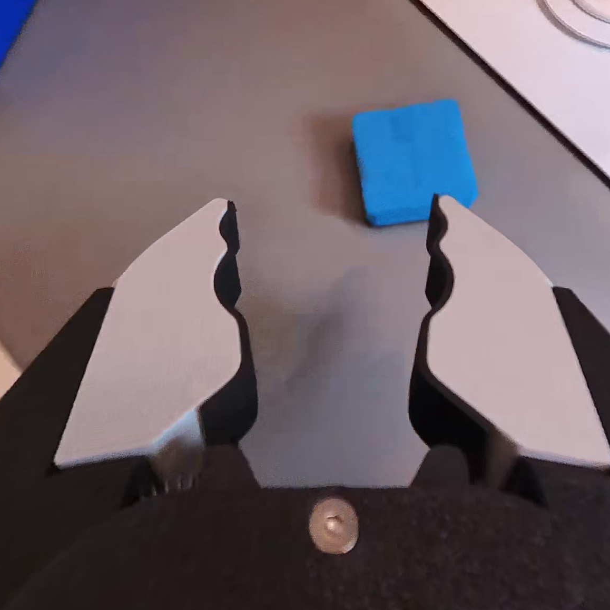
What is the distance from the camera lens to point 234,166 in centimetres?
20.6

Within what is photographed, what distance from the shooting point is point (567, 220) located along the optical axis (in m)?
0.183

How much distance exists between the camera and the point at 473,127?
0.192 metres

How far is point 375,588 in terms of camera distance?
51mm

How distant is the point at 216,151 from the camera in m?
0.208

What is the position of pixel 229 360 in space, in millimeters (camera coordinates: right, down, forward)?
(-13, 9, 78)

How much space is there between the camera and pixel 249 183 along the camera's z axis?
0.671ft

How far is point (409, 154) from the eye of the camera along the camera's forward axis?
17.5 cm

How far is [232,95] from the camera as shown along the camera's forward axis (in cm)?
21.0

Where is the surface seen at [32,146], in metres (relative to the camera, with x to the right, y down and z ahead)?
(-0.142, -0.085, 0.221)

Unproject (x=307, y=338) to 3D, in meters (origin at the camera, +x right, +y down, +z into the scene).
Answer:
(0.002, 0.013, 0.195)

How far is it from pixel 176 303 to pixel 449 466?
5.8cm

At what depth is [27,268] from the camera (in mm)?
214
